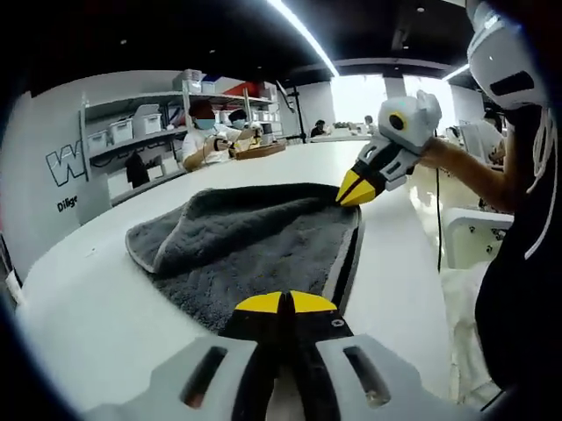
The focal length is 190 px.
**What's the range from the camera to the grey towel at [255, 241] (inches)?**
Close to 8.9 inches.

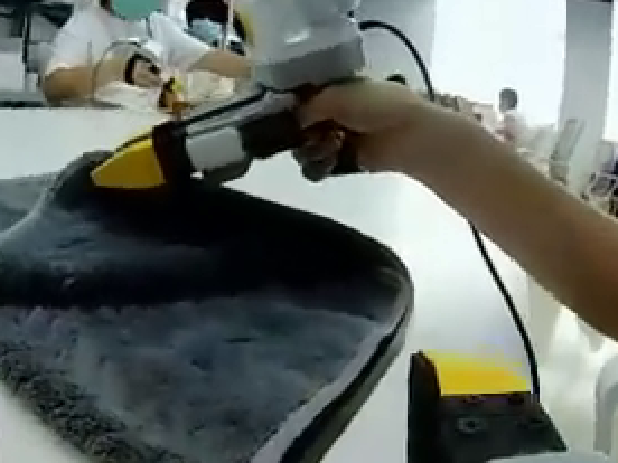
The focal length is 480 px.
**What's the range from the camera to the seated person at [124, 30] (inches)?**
Close to 64.8 inches.

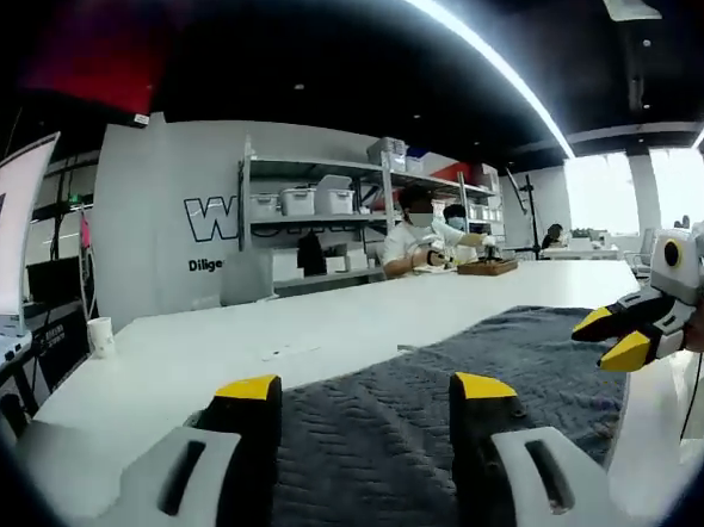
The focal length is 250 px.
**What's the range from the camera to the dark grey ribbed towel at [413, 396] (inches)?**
Close to 10.1 inches.

